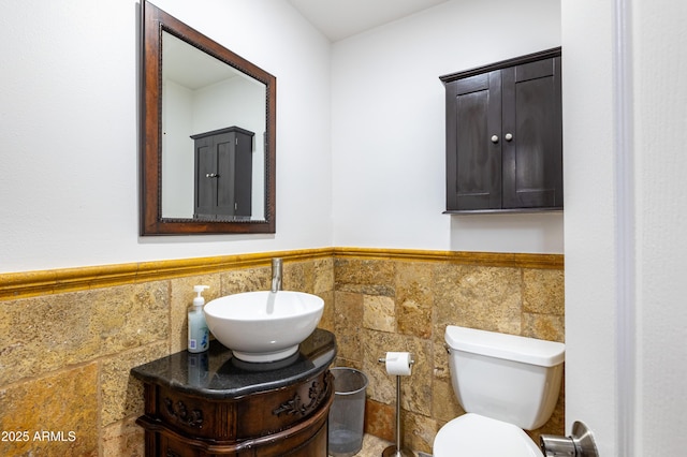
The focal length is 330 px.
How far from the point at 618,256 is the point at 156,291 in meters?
1.34

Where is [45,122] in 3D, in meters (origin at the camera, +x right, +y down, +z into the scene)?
(-0.88, -0.31, 0.97)

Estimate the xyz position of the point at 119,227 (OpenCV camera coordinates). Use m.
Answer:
(-0.78, 0.00, 1.14)

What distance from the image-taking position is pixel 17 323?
2.97ft

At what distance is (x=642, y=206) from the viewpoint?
13.3 inches

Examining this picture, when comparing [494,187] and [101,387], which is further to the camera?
[494,187]

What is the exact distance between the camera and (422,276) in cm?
191

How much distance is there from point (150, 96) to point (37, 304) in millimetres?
773

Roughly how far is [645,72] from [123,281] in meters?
1.37

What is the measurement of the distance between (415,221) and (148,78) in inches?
57.8

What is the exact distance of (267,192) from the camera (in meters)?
1.74

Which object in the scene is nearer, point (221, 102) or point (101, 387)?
point (101, 387)

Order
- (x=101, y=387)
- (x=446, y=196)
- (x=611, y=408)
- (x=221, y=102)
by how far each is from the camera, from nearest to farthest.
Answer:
(x=611, y=408) → (x=101, y=387) → (x=221, y=102) → (x=446, y=196)

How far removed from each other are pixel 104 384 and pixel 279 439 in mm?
598

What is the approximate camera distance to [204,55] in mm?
1422

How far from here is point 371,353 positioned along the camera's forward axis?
2070 millimetres

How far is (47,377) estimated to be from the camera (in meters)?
0.95

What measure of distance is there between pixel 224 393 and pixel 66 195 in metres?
0.78

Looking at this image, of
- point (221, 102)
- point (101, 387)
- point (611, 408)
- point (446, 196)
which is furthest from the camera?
point (446, 196)

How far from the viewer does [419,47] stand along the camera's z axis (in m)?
1.96

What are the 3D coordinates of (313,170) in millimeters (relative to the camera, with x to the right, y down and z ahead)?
(-190, -377, 2123)

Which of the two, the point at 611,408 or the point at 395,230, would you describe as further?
the point at 395,230

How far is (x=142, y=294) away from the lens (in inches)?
46.7
